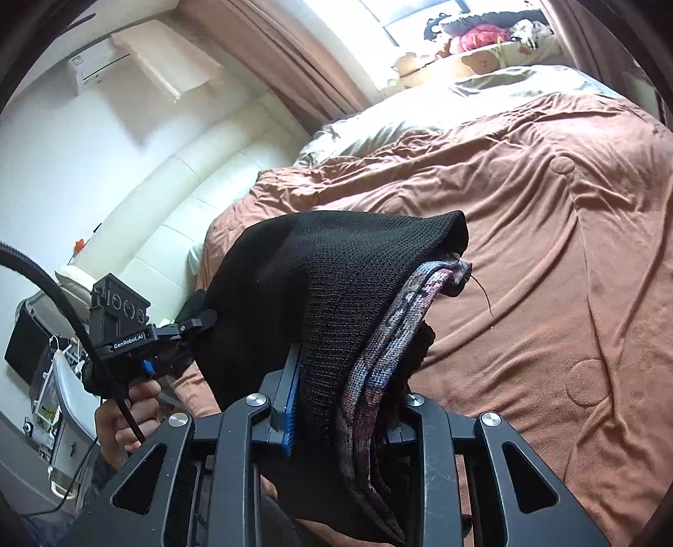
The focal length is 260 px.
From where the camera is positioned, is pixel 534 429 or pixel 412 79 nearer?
pixel 534 429

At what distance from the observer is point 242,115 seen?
4.967 ft

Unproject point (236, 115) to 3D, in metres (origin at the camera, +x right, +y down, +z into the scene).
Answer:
(-0.656, -1.059, 1.486)

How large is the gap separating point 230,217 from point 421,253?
3.768ft

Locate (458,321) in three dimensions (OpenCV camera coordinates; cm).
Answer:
(16.2, 6.2, 33.0)

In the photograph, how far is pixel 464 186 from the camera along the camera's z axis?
0.472 m

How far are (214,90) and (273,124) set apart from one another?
53.4cm

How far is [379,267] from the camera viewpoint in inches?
3.74

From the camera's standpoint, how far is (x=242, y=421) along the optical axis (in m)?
0.068

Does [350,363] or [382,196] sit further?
[382,196]

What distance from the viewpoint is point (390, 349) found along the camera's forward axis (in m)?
0.080

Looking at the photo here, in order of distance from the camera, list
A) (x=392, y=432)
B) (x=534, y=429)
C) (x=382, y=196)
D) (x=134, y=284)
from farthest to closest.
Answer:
(x=134, y=284)
(x=382, y=196)
(x=534, y=429)
(x=392, y=432)

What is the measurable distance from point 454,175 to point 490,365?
39.4 centimetres

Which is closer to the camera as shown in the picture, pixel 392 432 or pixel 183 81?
pixel 392 432

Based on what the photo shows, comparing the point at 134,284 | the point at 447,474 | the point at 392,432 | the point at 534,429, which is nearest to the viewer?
the point at 447,474

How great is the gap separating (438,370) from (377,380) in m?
0.269

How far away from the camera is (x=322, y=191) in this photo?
0.905 meters

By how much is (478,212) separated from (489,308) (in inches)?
7.48

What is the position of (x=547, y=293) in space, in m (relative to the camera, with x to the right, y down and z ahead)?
(0.247, 0.020, 0.245)

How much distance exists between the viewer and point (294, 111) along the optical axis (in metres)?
1.666

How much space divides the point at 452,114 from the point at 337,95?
2.975ft

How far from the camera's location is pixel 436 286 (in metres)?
0.085

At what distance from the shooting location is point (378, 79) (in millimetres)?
1358
